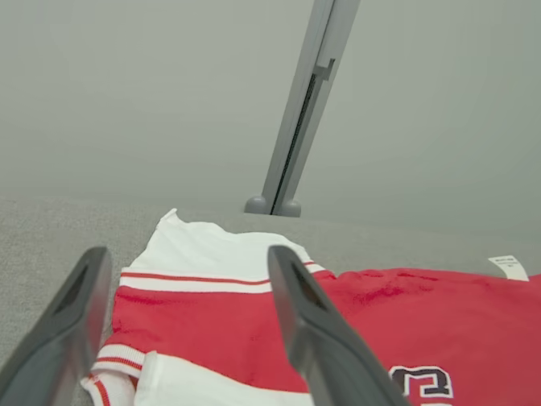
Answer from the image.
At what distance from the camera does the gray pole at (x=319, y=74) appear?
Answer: 70.3cm
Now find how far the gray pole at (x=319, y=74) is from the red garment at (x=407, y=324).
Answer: 50.7cm
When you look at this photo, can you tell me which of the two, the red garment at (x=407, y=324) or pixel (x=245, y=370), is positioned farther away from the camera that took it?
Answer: The red garment at (x=407, y=324)
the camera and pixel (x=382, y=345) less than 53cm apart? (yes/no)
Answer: Yes
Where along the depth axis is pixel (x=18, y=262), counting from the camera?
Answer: 25.6cm
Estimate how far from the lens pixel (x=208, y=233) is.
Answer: 34.7cm
